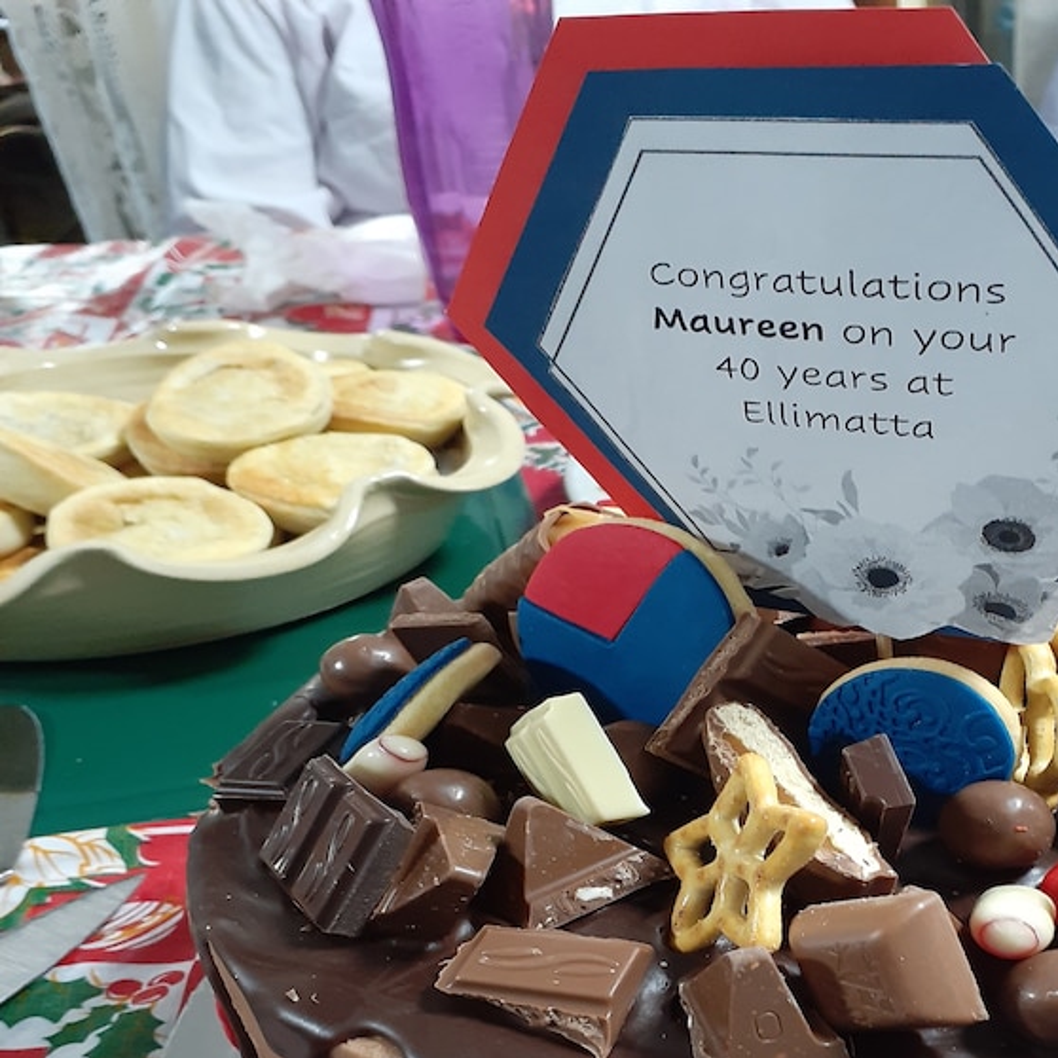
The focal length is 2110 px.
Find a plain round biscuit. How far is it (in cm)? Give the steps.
Position in the image: (164, 520)
Edges: (50, 514), (272, 526)
Apparent size = √((272 - 50)² + (526 - 514)²) = 222 px
Actual size ≈ 6.7 cm
Depth = focal length · actual size / apparent size = 2110 · 6.7 / 222 = 63.7 cm
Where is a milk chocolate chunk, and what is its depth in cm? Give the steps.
Position in the image: (552, 981)
Edges: (446, 964), (639, 994)
Apparent size = √((639 - 446)² + (994 - 964)²) = 195 px
Actual size ≈ 3.8 cm
Depth = focal length · actual size / apparent size = 2110 · 3.8 / 195 = 41.1 cm
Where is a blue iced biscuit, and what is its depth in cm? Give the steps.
Position in the image: (626, 617)
Edges: (522, 653), (734, 577)
Apparent size = √((734 - 522)² + (653 - 577)²) = 225 px
Actual size ≈ 5.0 cm
Depth = focal length · actual size / apparent size = 2110 · 5.0 / 225 = 46.9 cm
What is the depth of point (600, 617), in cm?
46.8
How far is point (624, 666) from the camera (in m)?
0.470
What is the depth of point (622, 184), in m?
0.429
